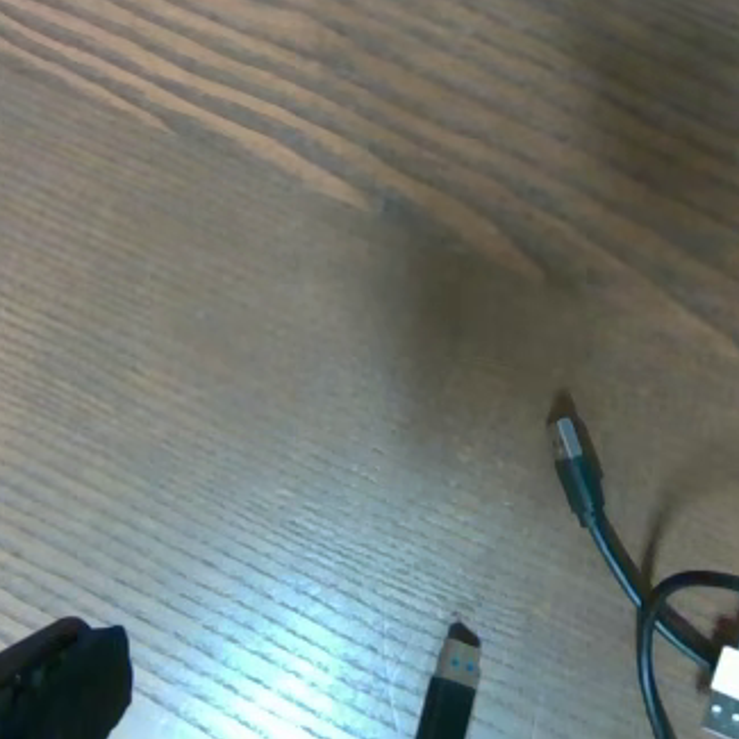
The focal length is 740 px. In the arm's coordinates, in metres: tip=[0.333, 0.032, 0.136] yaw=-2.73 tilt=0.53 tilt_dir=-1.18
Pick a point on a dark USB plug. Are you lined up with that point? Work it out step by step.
Dark USB plug: pixel (458, 662)
Going straight down, the gripper lands at: (438, 541)
Error right in the picture ≈ 0.007 m
Error up in the picture ≈ -0.039 m
Picture right, in the arm's axes = (cos(yaw), sin(yaw)) = (cos(-2.73), sin(-2.73)) = (-0.916, -0.400)
Picture up, in the arm's axes = (-sin(yaw), cos(yaw)) = (0.400, -0.916)
Move = error right · picture right + error up · picture up = 0.007 · (-0.916, -0.400) + (-0.039) · (0.400, -0.916) = (-0.022, 0.033) m
Target = tip + move = (0.333, 0.032) + (-0.022, 0.033) = (0.311, 0.065) m
Length of the move = √((-0.022)² + 0.033²) = 0.040 m
Lined up (within 0.02 m)? 0.040 ≥ 0.02, so no
